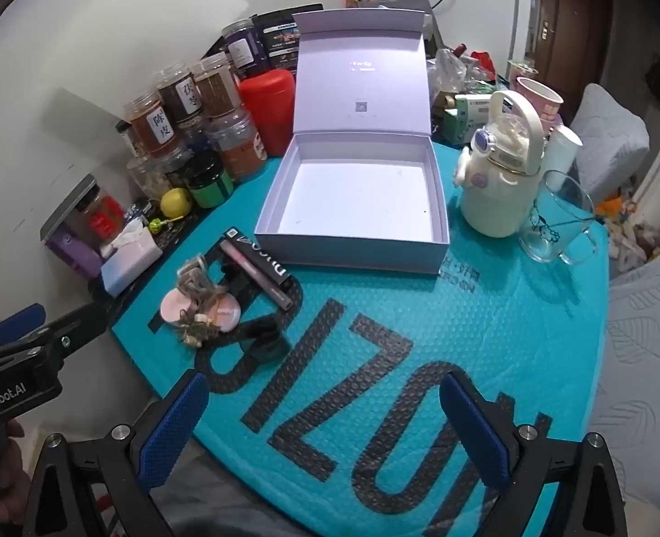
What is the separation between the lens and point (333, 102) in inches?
16.03

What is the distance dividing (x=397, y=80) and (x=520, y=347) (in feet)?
1.42

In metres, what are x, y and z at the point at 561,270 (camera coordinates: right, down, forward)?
(0.339, -0.004, 0.308)

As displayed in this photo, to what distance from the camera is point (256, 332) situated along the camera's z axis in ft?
1.00

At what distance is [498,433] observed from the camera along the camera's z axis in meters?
0.06

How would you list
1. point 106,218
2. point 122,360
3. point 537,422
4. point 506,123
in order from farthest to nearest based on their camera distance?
1. point 122,360
2. point 106,218
3. point 506,123
4. point 537,422

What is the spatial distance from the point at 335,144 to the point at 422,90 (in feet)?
0.58

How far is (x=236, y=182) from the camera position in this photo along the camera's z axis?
1.518ft

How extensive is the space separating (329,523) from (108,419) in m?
0.77

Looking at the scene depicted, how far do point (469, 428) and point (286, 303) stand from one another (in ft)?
0.86

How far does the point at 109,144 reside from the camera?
36.4cm

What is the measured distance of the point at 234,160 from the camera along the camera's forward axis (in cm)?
42.4

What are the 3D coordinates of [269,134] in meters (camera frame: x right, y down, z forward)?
(-0.105, -0.239, 0.449)

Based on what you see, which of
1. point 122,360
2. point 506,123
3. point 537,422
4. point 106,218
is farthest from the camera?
point 122,360

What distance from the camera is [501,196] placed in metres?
0.28

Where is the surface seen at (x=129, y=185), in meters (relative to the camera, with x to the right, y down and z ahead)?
(-0.400, -0.176, 0.443)

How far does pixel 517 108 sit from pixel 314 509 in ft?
1.47

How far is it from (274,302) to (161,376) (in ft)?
0.58

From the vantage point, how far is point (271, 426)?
251 mm

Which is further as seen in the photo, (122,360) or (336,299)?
(122,360)

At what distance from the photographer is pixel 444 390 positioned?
0.10 metres

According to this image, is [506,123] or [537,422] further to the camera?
[506,123]
